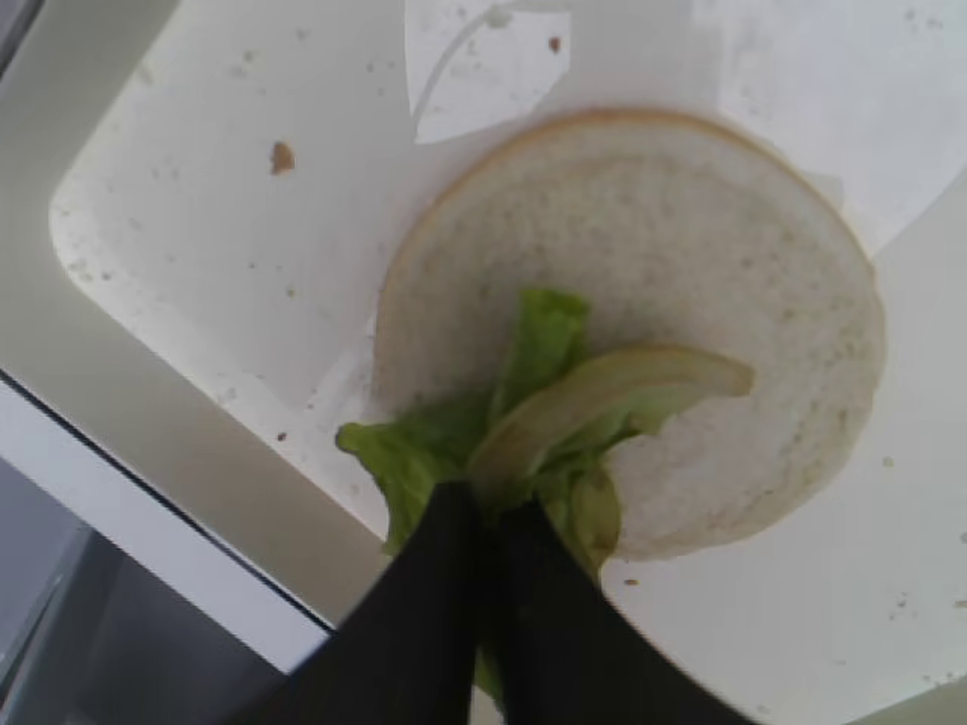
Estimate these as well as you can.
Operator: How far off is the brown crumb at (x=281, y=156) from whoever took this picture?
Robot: 152 millimeters
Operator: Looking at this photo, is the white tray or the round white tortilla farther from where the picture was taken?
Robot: the white tray
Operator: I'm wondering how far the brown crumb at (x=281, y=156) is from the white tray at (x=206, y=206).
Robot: 22 millimeters
